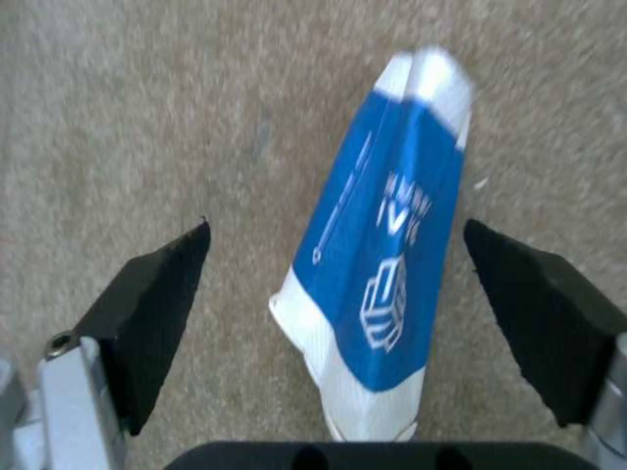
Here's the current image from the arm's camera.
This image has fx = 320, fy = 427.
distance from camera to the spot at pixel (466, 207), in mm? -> about 130 millimeters
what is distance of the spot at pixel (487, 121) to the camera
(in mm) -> about 127 millimeters
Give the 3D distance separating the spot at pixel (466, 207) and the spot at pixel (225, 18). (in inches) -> about 6.1 inches
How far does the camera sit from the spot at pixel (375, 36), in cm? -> about 14.7 centimeters
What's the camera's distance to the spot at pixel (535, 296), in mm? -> about 90 millimeters
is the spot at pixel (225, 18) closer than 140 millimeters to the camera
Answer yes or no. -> no
